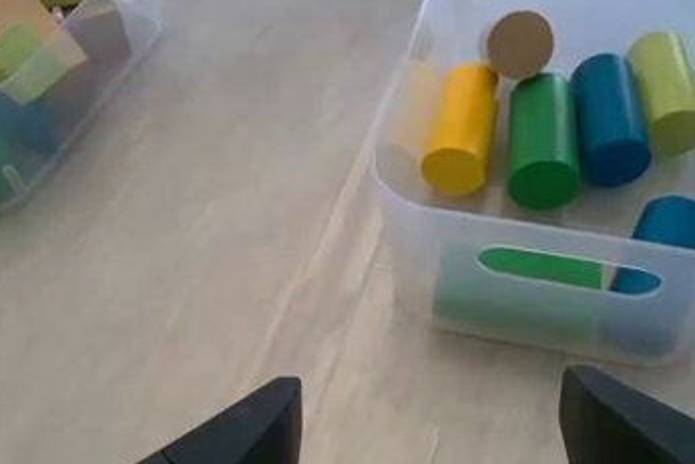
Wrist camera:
Does the blue cylinder at (609,105) have a width larger than 5.4cm? Answer yes or no.
No.
The blue cylinder at (609,105) stays where it is. Does the yellow cylinder at (456,151) need to be moved left or right to reach it?
Right.
Does the green cylinder at (541,109) have to move left or right to be centred horizontally in the picture?
Left.
In terms of width, is the green cylinder at (541,109) smaller than 1cm? Answer yes or no.
No.
